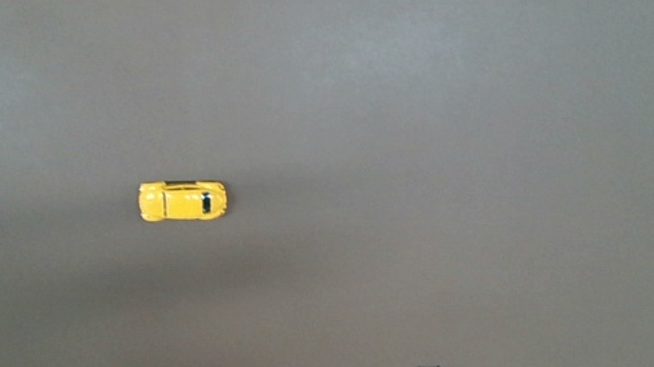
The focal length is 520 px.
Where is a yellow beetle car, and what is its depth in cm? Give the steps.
Location: (165, 200)
Opposite edges: (139, 202), (226, 200)
Apparent size = √((226 − 139)² + (202 − 200)²) = 87 px
Physical size ≈ 10.3 cm
Distance = focal length × physical size / apparent size = 520 × 10.3 / 87 = 61.6 cm
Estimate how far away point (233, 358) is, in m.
0.68
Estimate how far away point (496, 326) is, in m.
0.66
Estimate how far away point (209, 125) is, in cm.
63.1
